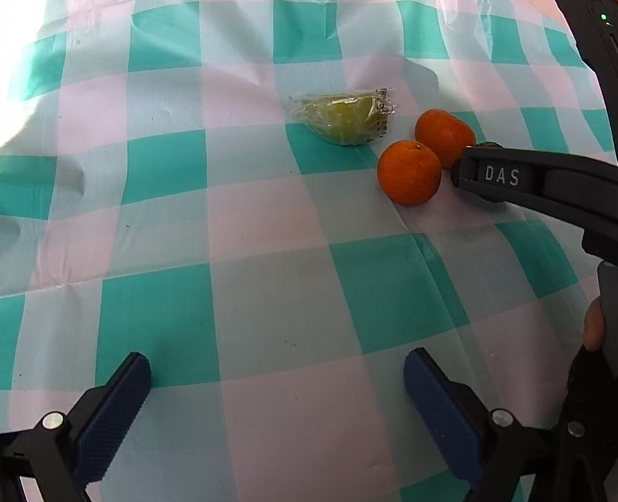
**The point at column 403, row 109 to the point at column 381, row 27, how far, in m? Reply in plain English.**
The distance separating the point at column 403, row 109 and the point at column 381, row 27 is roughly 0.075 m.

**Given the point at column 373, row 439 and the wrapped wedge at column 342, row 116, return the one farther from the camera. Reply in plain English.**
Between the wrapped wedge at column 342, row 116 and the point at column 373, row 439, the one that lies farther from the camera is the wrapped wedge at column 342, row 116.

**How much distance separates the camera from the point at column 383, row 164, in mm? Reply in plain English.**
The range from the camera to the point at column 383, row 164 is 163 mm.

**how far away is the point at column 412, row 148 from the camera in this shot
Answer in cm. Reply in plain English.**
The distance from the camera to the point at column 412, row 148 is 15.5 cm.

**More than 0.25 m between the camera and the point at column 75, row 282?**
no

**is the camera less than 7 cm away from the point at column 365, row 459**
no

